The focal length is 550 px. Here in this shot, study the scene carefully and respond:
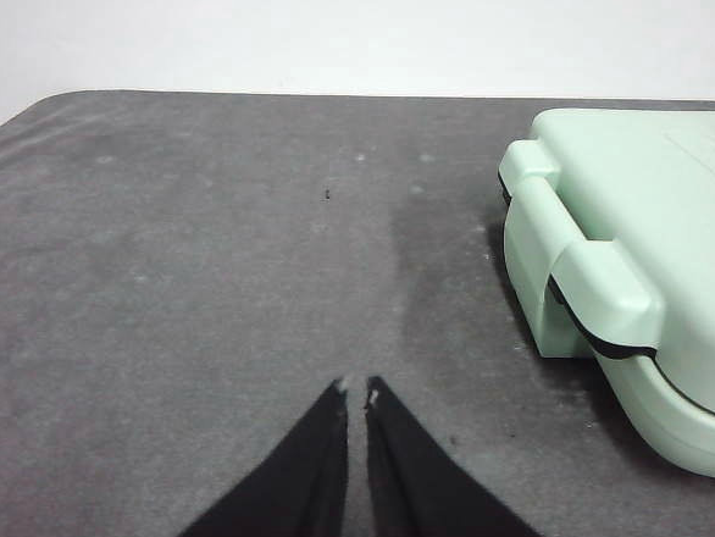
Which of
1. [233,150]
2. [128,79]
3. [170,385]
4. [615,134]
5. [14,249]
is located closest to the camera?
[170,385]

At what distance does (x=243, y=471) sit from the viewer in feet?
0.79

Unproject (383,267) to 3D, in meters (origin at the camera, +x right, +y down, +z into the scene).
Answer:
(0.018, 0.000, 0.373)

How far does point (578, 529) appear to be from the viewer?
0.728ft

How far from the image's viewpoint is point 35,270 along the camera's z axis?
0.36m

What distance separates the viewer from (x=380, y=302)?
1.122ft

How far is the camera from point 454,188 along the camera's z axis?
1.561ft

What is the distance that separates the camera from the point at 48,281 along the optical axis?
13.92 inches

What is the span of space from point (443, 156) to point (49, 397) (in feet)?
1.27

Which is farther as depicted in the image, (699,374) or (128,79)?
(128,79)

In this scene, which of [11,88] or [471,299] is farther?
[11,88]

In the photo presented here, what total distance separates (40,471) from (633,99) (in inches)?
28.86

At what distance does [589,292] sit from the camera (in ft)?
0.75

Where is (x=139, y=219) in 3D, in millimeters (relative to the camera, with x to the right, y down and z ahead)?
(-165, -37, 421)

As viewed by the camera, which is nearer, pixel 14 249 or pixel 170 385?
pixel 170 385

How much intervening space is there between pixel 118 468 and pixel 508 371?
0.19m

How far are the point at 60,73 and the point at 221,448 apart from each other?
0.61 metres

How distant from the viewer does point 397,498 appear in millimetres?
81

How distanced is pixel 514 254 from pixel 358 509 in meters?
0.17

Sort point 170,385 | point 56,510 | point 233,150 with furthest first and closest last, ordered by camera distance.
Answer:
point 233,150
point 170,385
point 56,510

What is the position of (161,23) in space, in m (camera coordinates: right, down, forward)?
(-0.228, -0.285, 0.646)

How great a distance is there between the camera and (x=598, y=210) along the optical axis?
269 mm

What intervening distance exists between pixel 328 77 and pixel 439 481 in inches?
26.05
